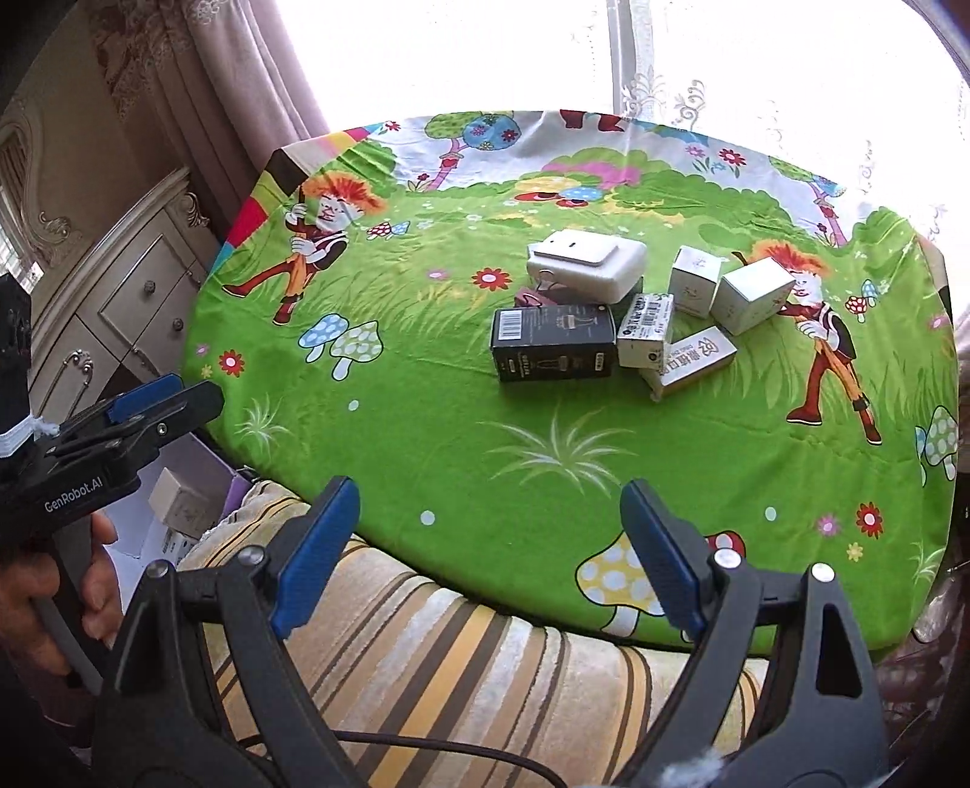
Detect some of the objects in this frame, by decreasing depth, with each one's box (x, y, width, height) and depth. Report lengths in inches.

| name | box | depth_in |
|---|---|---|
| green cartoon tablecloth | [184, 111, 773, 538] | 13.7 |
| small white box | [668, 246, 54, 72] | 10.2 |
| small white box | [527, 230, 119, 74] | 9.8 |
| small white box | [640, 327, 97, 74] | 9.6 |
| black box | [490, 304, 126, 78] | 9.4 |
| small white box | [711, 258, 83, 77] | 9.4 |
| small white box | [617, 293, 57, 77] | 9.1 |

